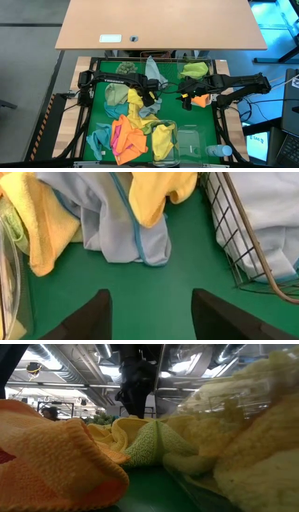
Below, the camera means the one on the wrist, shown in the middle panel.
The range from the camera to the pale grey-blue towel near [293, 192] is 32.3 cm.
Compared with the fingertips, the pale grey-blue towel near [293, 192] sits off to the side by 20.0 cm to the right.
To line up on the pale grey-blue towel near [293, 192], the camera view shows the gripper should go up.
